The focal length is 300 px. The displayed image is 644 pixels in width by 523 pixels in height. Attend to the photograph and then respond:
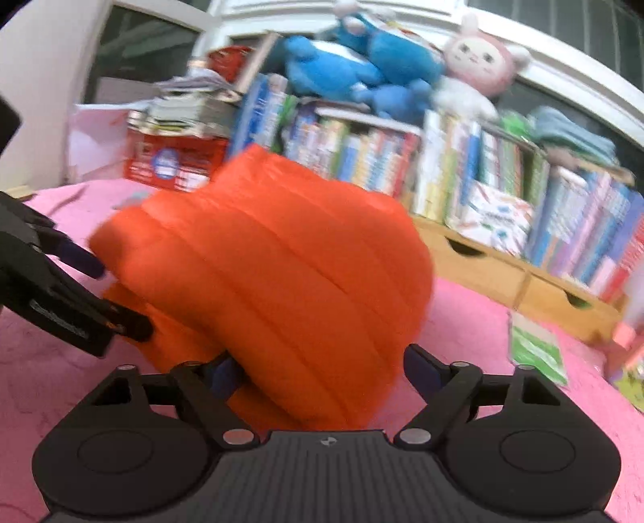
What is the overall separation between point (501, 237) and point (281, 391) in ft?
1.477

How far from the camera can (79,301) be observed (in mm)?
109

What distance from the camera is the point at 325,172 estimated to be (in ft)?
1.818

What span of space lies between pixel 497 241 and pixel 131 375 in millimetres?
508

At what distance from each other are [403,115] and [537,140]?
0.898 ft

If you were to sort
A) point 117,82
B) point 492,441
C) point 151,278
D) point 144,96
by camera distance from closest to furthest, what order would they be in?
1. point 492,441
2. point 151,278
3. point 117,82
4. point 144,96

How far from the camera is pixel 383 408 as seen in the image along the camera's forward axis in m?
0.199

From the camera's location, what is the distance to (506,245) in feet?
1.436

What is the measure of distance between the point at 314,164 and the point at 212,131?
0.212m

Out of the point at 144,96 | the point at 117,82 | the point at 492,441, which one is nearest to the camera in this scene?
the point at 492,441

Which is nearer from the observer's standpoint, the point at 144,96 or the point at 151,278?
the point at 151,278

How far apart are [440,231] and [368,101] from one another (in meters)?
0.277

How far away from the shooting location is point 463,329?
34.7cm

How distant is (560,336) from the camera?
0.389 m

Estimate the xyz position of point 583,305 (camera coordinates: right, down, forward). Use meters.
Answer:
(0.459, 0.051, 0.396)

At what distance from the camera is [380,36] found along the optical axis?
0.420 meters

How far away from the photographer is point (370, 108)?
49.9 cm

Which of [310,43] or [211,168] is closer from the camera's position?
[310,43]

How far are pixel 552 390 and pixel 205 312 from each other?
147mm

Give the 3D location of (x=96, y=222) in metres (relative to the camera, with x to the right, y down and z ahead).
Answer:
(-0.351, -0.084, 0.350)

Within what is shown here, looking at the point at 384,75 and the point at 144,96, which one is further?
the point at 144,96

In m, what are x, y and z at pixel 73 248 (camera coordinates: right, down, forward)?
(-0.211, -0.025, 0.182)

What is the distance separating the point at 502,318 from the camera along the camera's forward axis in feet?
1.339
